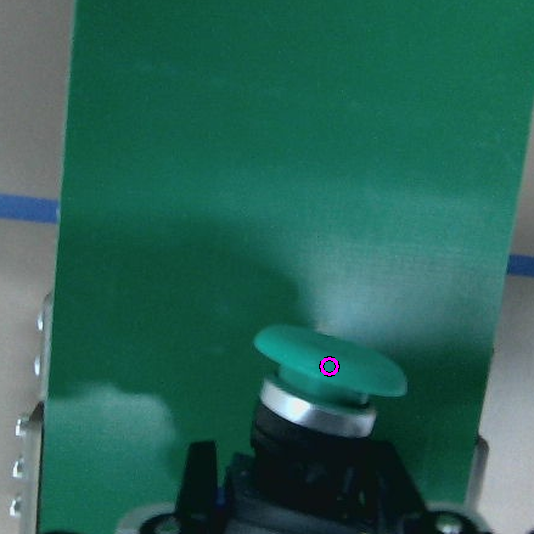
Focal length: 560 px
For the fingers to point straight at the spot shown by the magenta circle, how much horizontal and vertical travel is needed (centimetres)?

Right by 0.8 cm; up by 3.2 cm.

